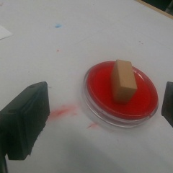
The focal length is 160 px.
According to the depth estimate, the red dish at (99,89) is 15.0 cm from the camera.
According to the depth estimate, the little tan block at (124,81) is 13.1 cm from the camera.
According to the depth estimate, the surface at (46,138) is 12.6 cm from the camera.
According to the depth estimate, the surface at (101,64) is 17.4 cm from the camera.
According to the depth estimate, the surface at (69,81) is 17.1 cm from the camera.
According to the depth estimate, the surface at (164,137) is 14.8 cm from the camera.
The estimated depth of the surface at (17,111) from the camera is 6.7 cm.
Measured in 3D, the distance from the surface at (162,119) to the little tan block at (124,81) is 7.0 cm.
